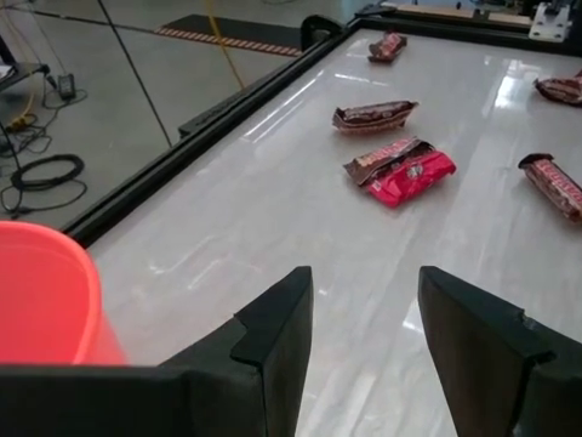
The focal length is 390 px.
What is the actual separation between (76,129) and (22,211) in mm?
740

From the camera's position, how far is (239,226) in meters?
0.354

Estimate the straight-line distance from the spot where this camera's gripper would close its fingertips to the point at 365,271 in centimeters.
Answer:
19.8

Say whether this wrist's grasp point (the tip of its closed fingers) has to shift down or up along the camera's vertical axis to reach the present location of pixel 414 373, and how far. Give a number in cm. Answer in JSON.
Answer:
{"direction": "down", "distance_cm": 7.7}

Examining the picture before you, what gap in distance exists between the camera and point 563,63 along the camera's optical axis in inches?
21.06

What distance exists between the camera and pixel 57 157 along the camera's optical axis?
2.241 metres

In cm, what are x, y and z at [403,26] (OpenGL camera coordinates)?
(19.7, 33.8, -67.4)

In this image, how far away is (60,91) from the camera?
2.828 m

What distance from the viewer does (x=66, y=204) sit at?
6.299 ft

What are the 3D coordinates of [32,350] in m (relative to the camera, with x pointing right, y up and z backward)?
(-0.141, -0.072, -0.229)

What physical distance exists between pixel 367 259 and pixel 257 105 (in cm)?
28.8

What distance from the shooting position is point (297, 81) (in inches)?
22.05

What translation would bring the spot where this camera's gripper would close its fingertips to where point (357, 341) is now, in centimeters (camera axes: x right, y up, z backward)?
(2.3, -6.2, -15.2)

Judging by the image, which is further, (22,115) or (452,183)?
(22,115)

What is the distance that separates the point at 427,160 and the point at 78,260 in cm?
29.5

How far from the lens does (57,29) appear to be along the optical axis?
3879mm

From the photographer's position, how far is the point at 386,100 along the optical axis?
1.640 ft

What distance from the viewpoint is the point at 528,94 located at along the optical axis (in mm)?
480

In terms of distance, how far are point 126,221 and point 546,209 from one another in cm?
37.9

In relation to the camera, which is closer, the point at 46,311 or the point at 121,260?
the point at 46,311

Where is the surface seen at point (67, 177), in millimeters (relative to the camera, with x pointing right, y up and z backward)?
(-1106, 202, -2070)

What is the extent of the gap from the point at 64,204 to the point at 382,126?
1.877 meters

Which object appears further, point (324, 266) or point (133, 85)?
point (133, 85)

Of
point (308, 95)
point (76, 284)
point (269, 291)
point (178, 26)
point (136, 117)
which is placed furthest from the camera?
point (178, 26)

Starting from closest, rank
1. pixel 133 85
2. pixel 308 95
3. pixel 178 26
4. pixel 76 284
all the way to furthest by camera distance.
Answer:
pixel 76 284
pixel 308 95
pixel 133 85
pixel 178 26

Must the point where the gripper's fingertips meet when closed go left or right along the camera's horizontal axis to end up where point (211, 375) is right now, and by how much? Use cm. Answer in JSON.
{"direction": "left", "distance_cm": 2.9}

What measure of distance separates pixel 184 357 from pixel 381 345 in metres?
0.216
